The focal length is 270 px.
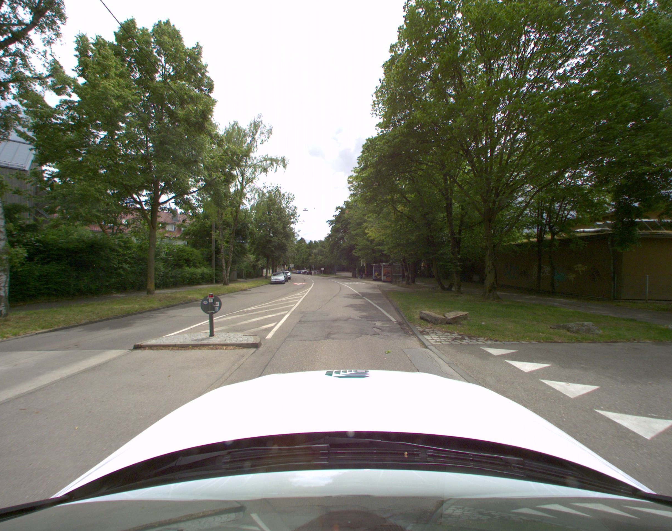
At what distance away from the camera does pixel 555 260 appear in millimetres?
16505

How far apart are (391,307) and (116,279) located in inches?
590

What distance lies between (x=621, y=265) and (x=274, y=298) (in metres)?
19.6

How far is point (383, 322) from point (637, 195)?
43.4ft

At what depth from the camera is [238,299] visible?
14940mm

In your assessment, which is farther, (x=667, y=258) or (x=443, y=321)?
(x=667, y=258)

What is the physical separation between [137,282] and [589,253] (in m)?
28.1

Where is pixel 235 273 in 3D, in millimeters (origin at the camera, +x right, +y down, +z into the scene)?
(-13942, 1136, 37726)

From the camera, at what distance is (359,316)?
8.91 meters

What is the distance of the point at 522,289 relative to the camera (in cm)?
2076

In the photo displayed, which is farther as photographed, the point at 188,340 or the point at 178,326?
the point at 178,326

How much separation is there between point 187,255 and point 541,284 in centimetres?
2773

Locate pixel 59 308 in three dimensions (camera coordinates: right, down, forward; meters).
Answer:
(-9.75, 1.51, 9.75)

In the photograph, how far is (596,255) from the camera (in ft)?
52.6

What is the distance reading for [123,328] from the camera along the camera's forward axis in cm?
746

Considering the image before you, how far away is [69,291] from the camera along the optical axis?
12604 millimetres

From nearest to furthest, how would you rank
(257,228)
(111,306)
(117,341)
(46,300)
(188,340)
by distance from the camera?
(188,340), (117,341), (111,306), (46,300), (257,228)

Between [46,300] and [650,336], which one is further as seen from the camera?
[46,300]

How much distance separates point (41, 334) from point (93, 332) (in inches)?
40.8

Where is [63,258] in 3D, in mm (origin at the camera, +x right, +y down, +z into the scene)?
(-12282, -330, 12473)

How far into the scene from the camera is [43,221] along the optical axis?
38.5 ft

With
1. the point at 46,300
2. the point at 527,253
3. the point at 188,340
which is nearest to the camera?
the point at 188,340

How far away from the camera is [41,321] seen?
7.52 metres
